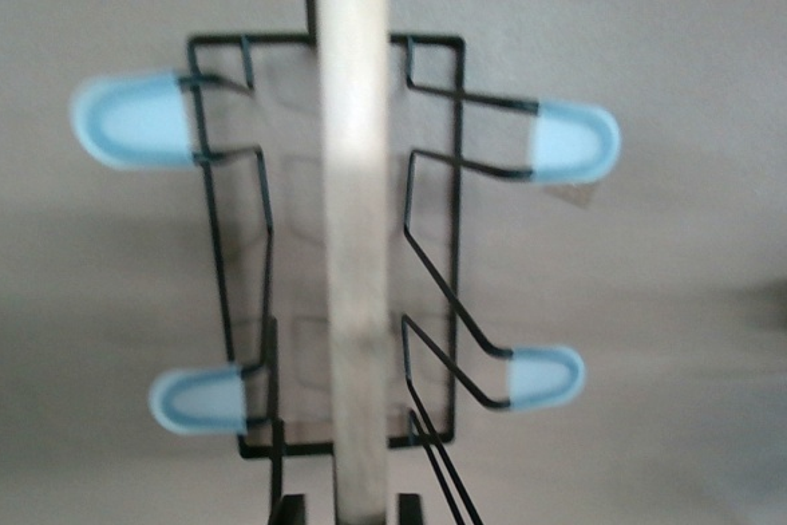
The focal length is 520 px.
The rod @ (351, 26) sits 11.0 centimeters from the camera.
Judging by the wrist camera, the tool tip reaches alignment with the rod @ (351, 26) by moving up.
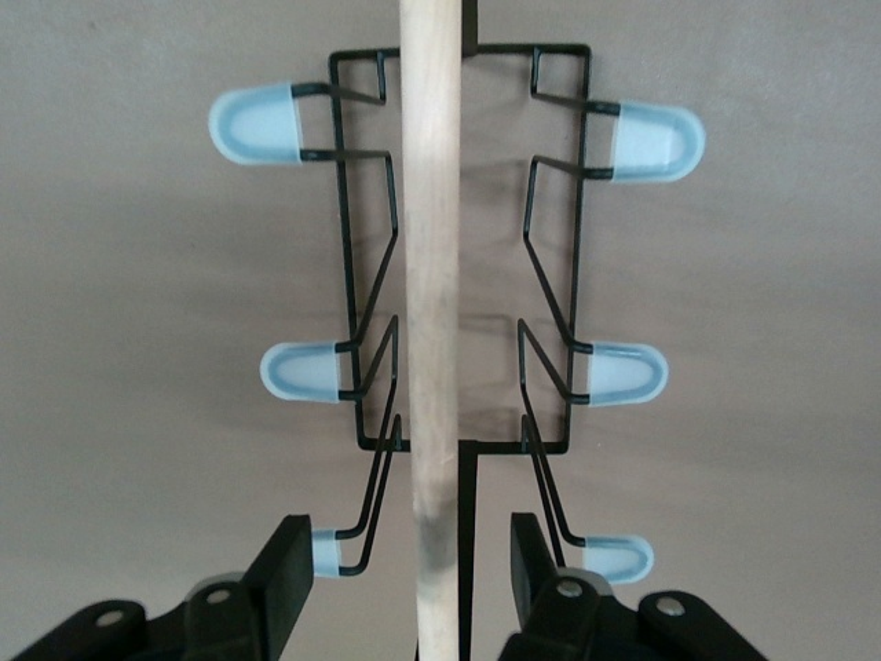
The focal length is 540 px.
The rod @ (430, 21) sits 11.2 centimeters from the camera.
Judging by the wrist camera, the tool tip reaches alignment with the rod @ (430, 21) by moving up.
